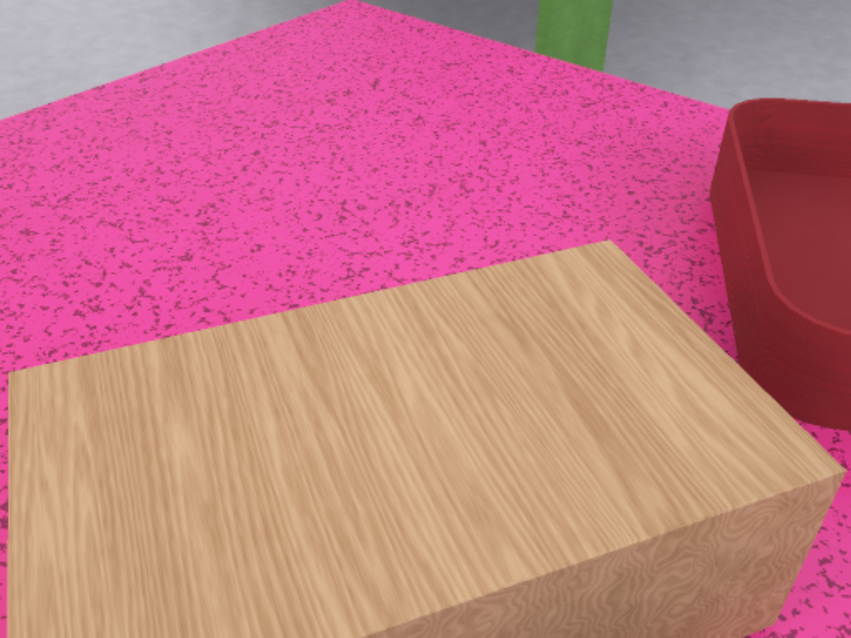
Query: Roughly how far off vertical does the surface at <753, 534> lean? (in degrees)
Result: 0 degrees
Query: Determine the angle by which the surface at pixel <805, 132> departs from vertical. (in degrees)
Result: 0 degrees
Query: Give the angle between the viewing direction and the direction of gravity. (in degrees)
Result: 52 degrees
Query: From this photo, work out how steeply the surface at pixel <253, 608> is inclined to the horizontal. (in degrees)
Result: 0 degrees
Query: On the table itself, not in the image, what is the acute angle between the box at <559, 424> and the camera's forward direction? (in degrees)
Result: 69 degrees
